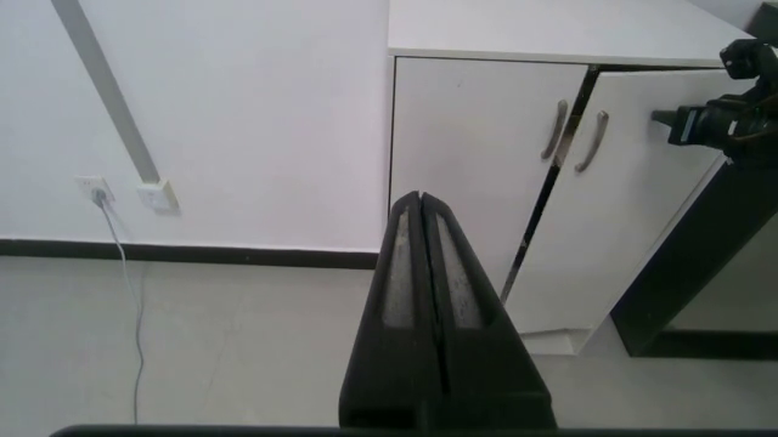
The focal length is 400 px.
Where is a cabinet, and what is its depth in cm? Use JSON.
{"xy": [486, 146], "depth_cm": 54.8}
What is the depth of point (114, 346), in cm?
96.8
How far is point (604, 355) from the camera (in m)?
1.01
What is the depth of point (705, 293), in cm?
83.4
